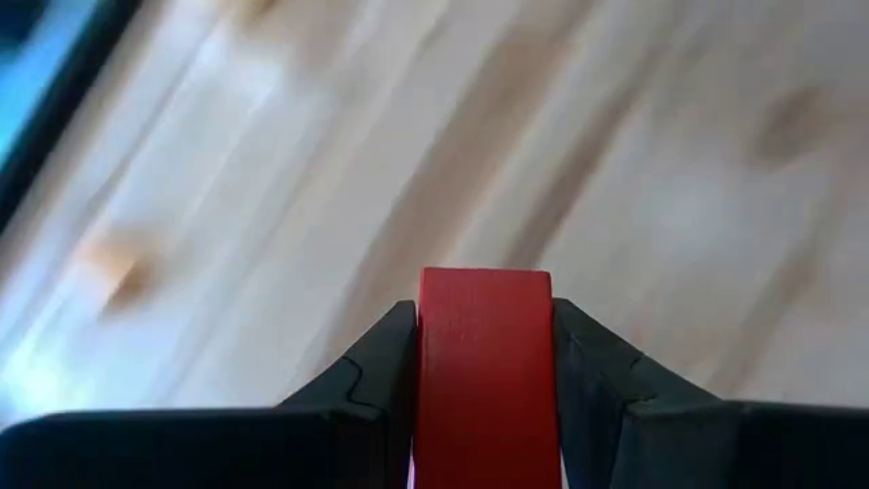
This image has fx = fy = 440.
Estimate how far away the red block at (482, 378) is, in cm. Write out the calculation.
Physical size ≈ 2.7 cm
Edges: (420, 378), (553, 378)
Size in the image = 553 - 420 = 133 px
Depth = focal length · physical size / size in the image = 440 · 2.7 / 133 = 8.9 cm
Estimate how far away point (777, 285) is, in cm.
18.2
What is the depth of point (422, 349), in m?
0.091
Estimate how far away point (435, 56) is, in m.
0.263
